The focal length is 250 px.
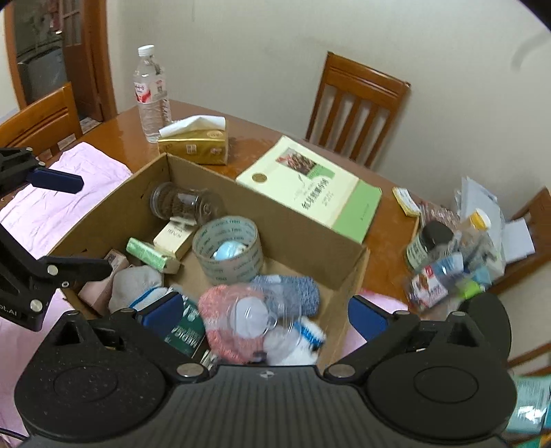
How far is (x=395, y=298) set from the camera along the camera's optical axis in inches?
13.76

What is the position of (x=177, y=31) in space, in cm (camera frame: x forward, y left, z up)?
(108.3, 52.1, 120.5)

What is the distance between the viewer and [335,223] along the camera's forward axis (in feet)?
1.29

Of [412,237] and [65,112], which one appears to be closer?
[412,237]

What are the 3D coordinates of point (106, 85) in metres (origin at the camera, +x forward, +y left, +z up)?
(1.494, 1.280, 1.213)

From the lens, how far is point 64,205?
0.36m

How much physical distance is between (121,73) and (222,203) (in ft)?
6.64

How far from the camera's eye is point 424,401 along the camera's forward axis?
0.130ft

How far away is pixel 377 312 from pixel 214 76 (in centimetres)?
150.3

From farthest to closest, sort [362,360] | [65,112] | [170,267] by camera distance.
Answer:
[65,112], [170,267], [362,360]

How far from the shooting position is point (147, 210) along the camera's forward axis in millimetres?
332

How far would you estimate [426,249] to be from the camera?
341mm

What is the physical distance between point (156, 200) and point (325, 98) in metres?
1.02

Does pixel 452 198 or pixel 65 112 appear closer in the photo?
pixel 65 112

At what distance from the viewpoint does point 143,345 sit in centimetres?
6.5

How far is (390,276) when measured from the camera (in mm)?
375

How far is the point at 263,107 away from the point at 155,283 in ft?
4.00

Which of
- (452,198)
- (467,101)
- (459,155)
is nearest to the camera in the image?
(467,101)

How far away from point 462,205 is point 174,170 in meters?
0.96

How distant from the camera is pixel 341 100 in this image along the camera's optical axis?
1012 mm

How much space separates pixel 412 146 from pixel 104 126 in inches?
47.60

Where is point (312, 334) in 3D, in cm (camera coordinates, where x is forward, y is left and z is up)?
(23.8, -4.6, -9.6)

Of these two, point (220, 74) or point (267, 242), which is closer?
point (267, 242)
